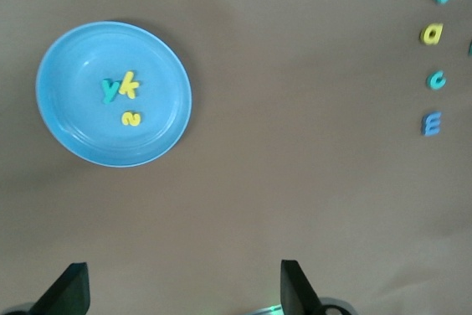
the blue plate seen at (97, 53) forward offset from the fingertips along the tool axis = 26.5 centimetres
sideways alignment to the blue plate = left: 13.0 centimetres
